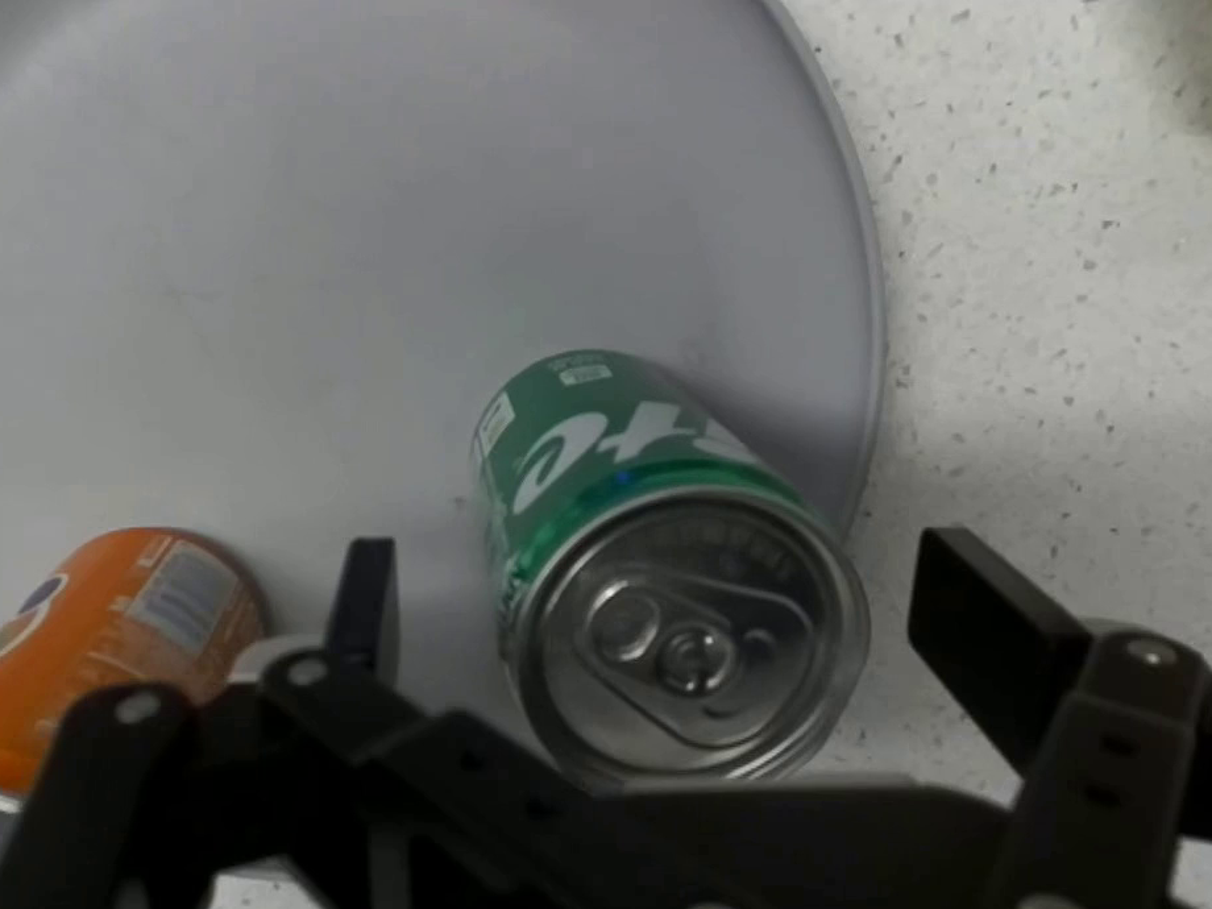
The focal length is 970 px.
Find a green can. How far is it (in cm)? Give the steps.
Position in the image: (664, 560)
Opposite edges: (500, 585), (835, 542)
Size in pixels = √((835 − 500)² + (585 − 542)²) = 338 px
Actual size ≈ 5.2 cm
Depth = focal length × actual size ÷ size in pixels = 970 × 5.2 ÷ 338 = 14.9 cm
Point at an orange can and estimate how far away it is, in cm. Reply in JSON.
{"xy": [58, 659], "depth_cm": 17.3}
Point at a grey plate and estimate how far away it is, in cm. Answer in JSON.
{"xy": [216, 290], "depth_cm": 22.7}
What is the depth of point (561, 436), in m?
0.178
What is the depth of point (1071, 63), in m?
0.222
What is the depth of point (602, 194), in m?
0.225
